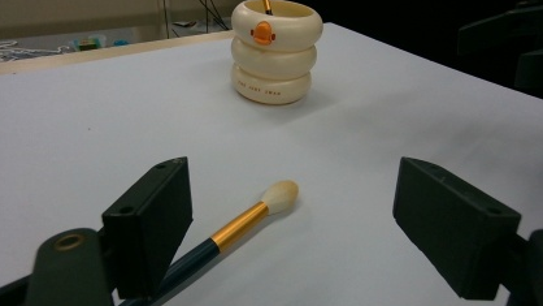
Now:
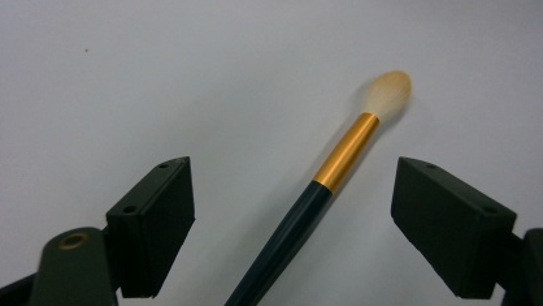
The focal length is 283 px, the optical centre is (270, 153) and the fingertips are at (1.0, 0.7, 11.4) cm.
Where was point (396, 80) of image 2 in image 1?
[286, 184]
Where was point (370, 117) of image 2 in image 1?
[262, 204]
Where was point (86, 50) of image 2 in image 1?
[89, 129]
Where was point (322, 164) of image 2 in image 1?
[220, 228]
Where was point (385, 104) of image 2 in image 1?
[273, 197]
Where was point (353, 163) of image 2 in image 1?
[244, 235]
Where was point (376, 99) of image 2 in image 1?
[269, 194]
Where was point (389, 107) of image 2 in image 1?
[276, 200]
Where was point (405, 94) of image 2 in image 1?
[292, 195]
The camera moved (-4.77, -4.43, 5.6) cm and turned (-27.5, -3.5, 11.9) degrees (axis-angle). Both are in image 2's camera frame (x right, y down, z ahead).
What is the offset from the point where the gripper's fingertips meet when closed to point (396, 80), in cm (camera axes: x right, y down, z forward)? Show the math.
Match in image 1: (286, 184)
Lens distortion: small
With the camera's turn undone = (286, 184) rotated by (27.5, 3.5, -11.9) degrees = (297, 37)
Shift in x = 297 - 396 = -99 px
Pixels from centre = 297 - 270 = 27 px
Depth = (focal length * move right - pixels from centre * move ahead) / shift = (283 * (-4.77) - 27 * 5.6) / (-99) = (-1349.91 - 151.2) / (-99) = -1501.11 / (-99) = 15.2 cm
Right of the camera = (x - centre x) * depth / focal length = (396 - 270) * 15.2 / 283 = 6.8 cm
Down from the camera = (y - centre y) * depth / focal length = (80 - 153) * 15.2 / 283 = -3.9 cm
Offset = (right, down, depth) - fingertips = (6.8, -3.9, 15.2) - (1.0, 0.7, 11.4) = (5.8, -4.6, 3.8) cm
Between the fingers? no
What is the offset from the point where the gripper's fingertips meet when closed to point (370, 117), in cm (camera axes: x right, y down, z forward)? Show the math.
Match in image 1: (262, 204)
Lens distortion: small
With the camera's turn undone = (262, 204) rotated by (27.5, 3.5, -11.9) degrees = (276, 65)
Shift in x = 276 - 370 = -94 px
Pixels from centre = 276 - 270 = 6 px
Depth = (focal length * move right - pixels from centre * move ahead) / shift = (283 * (-4.77) - 6 * 5.6) / (-94) = (-1349.91 - 33.6) / (-94) = -1383.51 / (-94) = 14.7 cm
Right of the camera = (x - centre x) * depth / focal length = (370 - 270) * 14.7 / 283 = 5.2 cm
Down from the camera = (y - centre y) * depth / focal length = (117 - 153) * 14.7 / 283 = -1.9 cm
Offset = (right, down, depth) - fingertips = (5.2, -1.9, 14.7) - (1.0, 0.7, 11.4) = (4.2, -2.6, 3.3) cm
Between the fingers? no
